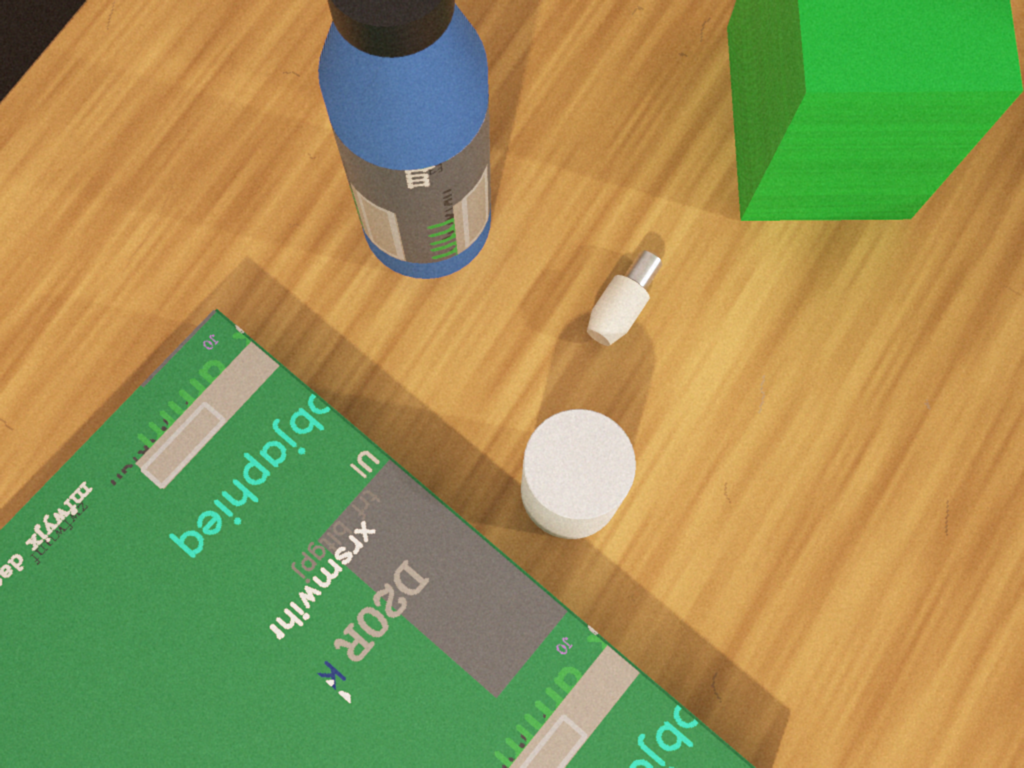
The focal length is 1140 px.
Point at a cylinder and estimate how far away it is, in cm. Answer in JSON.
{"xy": [576, 473], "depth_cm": 32.8}
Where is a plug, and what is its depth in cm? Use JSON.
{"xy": [623, 299], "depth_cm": 37.5}
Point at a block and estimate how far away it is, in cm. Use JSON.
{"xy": [862, 101], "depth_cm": 31.7}
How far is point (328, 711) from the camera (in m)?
0.328
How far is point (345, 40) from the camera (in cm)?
27.4
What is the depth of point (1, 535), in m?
0.340
